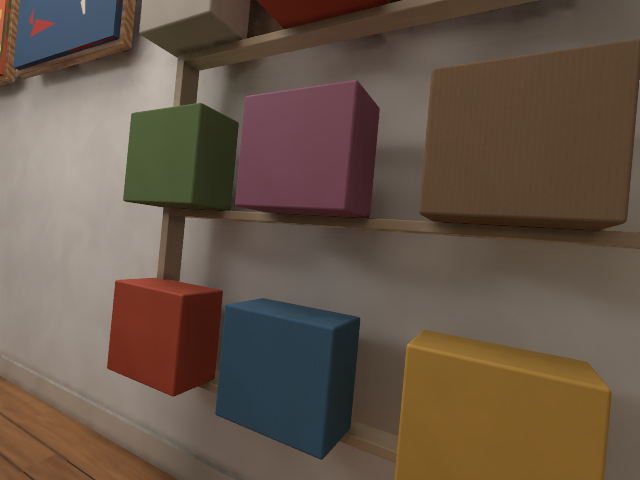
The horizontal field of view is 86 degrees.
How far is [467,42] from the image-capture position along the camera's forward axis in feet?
3.33

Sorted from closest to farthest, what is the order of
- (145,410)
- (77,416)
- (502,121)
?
(502,121) < (145,410) < (77,416)

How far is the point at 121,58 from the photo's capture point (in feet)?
5.92

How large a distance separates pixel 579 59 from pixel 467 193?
0.977ft

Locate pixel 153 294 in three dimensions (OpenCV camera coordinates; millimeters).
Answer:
(-545, 178, 1123)

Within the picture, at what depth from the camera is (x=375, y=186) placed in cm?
112.5

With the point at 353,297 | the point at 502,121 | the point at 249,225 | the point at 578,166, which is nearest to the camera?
the point at 578,166

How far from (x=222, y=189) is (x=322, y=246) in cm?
39.5

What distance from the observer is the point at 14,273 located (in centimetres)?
223.4

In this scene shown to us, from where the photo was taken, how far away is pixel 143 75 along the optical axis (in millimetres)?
1713

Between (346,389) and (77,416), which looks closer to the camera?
(346,389)

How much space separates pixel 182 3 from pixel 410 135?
86.1 cm

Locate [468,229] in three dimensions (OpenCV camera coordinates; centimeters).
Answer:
(36.0, -2.5, 83.2)

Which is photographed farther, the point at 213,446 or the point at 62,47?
the point at 62,47

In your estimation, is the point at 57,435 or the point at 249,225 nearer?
the point at 249,225

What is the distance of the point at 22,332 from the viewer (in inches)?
84.61

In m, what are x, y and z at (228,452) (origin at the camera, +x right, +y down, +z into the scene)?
(-0.361, 0.837, 1.353)

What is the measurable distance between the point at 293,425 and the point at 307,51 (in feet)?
4.05

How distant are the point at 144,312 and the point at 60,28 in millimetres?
1735

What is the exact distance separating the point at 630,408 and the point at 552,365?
13.07 inches

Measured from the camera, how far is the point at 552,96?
63.8 cm

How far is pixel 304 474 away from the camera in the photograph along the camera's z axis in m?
1.20

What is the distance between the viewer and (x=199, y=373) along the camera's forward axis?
1147 mm
